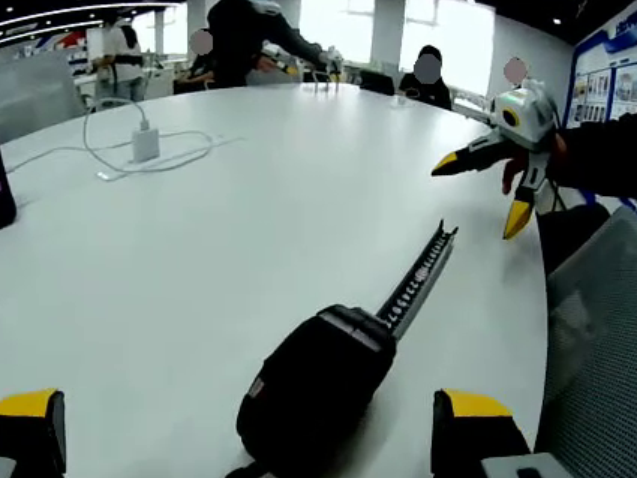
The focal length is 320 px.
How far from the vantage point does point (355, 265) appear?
31.0cm

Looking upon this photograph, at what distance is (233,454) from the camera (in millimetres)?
143

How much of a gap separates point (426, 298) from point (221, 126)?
23.85 inches

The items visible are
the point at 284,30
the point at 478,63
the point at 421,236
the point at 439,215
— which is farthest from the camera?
the point at 478,63

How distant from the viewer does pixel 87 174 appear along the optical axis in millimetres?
408

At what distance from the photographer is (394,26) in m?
4.641

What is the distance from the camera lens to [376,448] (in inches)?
6.35

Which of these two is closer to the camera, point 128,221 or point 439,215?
point 128,221

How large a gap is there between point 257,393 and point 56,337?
0.184m

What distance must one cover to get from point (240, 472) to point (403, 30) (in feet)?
20.028

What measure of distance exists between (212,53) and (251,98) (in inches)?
20.12

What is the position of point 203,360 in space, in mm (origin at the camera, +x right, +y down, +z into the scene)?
(-76, 83, 193)

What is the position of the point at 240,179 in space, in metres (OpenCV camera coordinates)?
(-0.111, -0.088, 0.444)

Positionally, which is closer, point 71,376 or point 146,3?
point 71,376

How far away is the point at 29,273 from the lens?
8.40 inches

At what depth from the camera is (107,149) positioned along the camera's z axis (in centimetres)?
51.1

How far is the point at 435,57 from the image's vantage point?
75.95 inches

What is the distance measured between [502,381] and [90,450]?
301 millimetres

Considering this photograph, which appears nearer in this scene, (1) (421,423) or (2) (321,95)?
(1) (421,423)

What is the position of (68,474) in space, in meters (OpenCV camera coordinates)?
(-0.132, 0.136, 0.097)

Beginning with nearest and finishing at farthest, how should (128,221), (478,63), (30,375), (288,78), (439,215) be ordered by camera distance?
(30,375)
(128,221)
(439,215)
(288,78)
(478,63)

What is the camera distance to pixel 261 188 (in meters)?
0.427

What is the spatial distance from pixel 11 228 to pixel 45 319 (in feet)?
0.675
